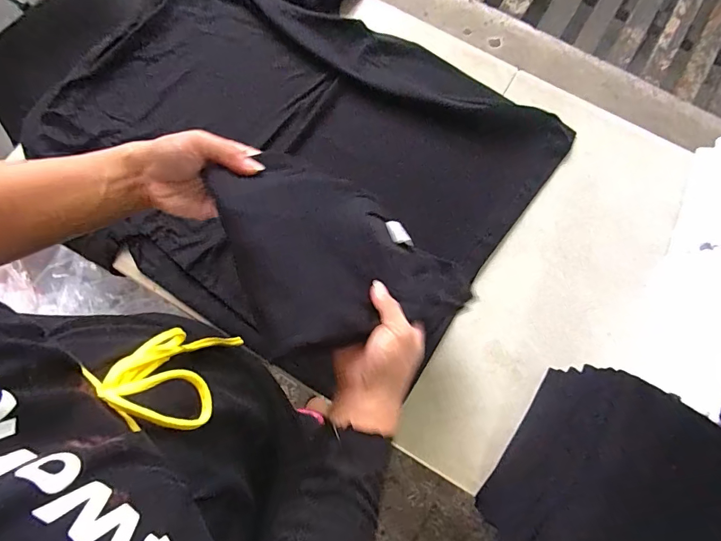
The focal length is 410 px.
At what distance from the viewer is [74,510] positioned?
0.18 meters

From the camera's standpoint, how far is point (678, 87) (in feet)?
5.32

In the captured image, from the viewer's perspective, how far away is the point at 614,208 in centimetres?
62.9

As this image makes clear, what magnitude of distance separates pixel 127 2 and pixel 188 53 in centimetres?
56.9

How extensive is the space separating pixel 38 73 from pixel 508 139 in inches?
50.56

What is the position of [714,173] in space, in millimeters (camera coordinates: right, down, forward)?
(518, -142, 601)

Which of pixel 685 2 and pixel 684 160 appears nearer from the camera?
pixel 684 160

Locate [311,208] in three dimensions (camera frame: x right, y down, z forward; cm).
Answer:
(-4.8, -6.2, 41.4)

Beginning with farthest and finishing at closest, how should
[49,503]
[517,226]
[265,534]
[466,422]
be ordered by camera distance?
[517,226], [466,422], [265,534], [49,503]

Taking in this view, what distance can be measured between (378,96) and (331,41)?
0.13 meters

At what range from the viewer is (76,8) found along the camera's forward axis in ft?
3.51

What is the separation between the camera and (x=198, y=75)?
2.264 ft

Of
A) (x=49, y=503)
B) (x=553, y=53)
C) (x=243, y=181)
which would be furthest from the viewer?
(x=553, y=53)

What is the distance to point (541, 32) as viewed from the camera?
1636 mm

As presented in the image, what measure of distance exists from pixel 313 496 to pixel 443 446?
256mm

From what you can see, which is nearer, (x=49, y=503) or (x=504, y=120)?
(x=49, y=503)

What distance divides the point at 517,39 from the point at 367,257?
1.61 m

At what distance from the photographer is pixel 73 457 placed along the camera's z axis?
197 millimetres

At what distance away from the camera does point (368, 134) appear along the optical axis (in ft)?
2.10

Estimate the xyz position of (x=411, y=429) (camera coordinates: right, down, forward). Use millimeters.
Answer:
(68, 213, 554)

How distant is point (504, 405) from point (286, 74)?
60.4 centimetres

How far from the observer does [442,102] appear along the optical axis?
634mm

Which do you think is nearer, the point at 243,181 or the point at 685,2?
the point at 243,181
